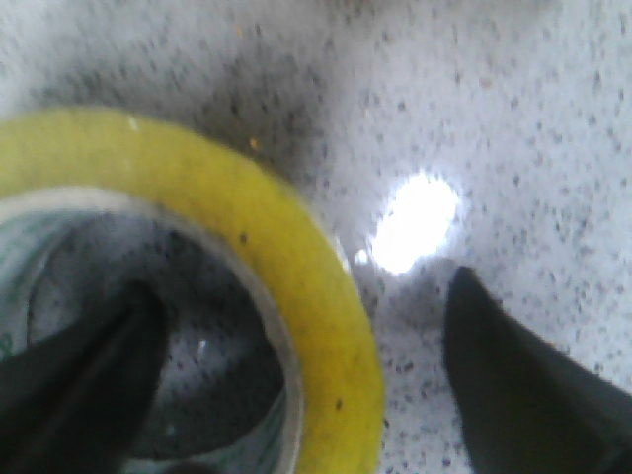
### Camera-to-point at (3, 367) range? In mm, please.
The camera is 71 millimetres from the point at (3, 367).

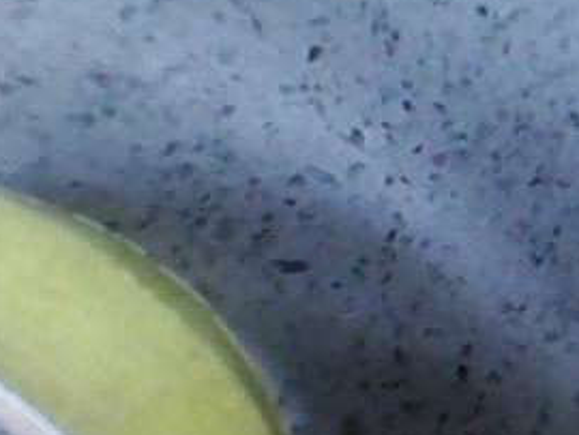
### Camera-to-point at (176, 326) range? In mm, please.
The camera is 92 millimetres from the point at (176, 326).

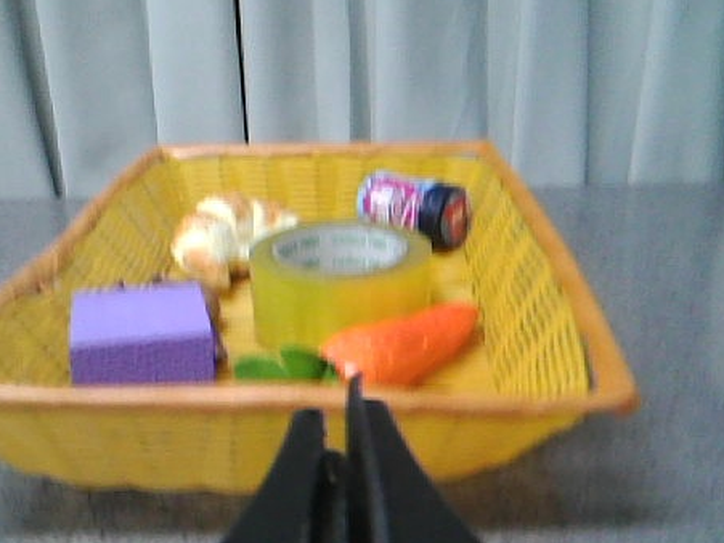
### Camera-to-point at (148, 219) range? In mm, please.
The camera is 582 millimetres from the point at (148, 219).

